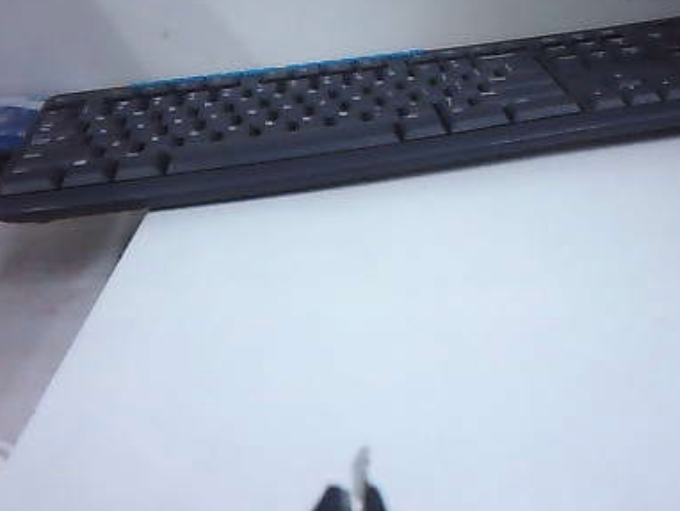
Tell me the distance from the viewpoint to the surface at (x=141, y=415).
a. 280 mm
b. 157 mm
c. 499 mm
a
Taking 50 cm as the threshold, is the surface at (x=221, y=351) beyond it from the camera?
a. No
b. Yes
a
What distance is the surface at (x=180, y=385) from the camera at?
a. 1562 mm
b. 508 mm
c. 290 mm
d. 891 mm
c
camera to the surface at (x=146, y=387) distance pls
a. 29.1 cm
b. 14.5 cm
a
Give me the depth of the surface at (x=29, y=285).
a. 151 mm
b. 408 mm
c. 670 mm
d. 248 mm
b
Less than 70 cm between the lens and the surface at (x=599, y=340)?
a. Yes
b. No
a
